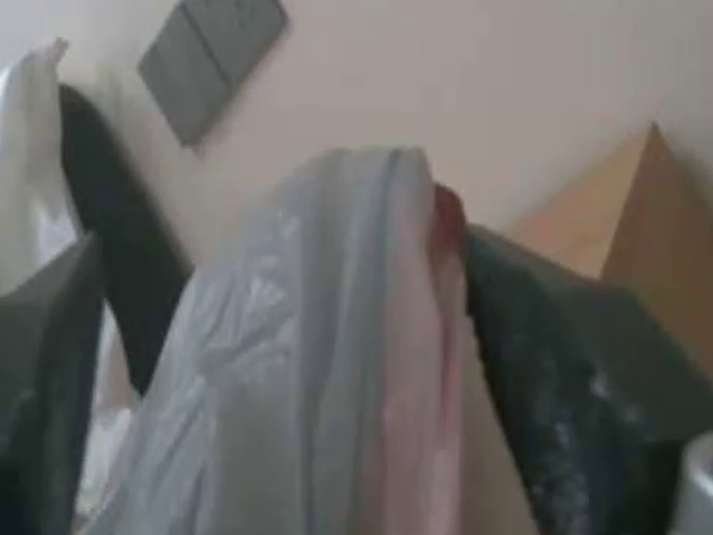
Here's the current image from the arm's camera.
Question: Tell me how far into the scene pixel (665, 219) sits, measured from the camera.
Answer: 0.546 m

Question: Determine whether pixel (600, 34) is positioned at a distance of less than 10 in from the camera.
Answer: nope

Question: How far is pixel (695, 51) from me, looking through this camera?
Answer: 0.592 m

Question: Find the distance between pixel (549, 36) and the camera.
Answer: 0.628 m

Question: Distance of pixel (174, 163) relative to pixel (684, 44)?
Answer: 0.498 m

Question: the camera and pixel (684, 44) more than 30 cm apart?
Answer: yep

